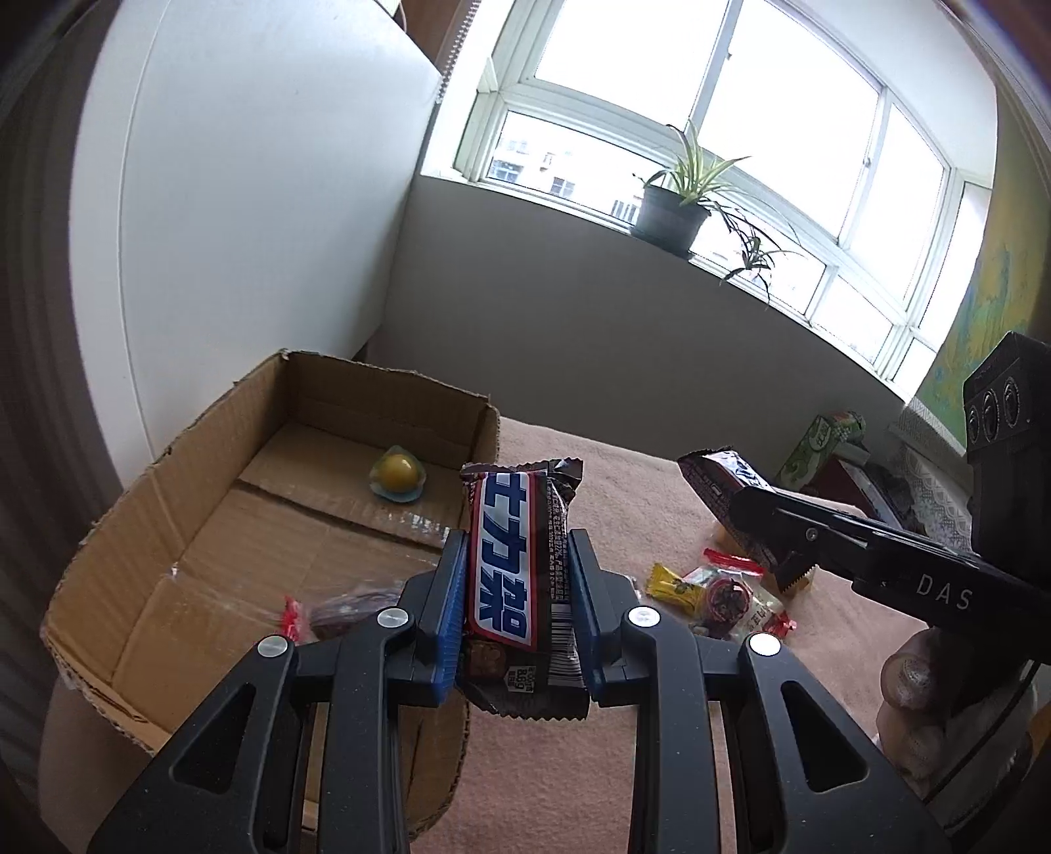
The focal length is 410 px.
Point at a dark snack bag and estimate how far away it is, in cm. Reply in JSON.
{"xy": [519, 665], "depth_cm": 8.8}
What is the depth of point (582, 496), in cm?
32.4
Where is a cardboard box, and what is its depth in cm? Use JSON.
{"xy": [261, 505], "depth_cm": 21.2}
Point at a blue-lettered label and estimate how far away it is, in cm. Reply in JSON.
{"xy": [501, 606], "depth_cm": 9.7}
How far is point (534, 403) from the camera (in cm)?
87.4
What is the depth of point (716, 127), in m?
1.07
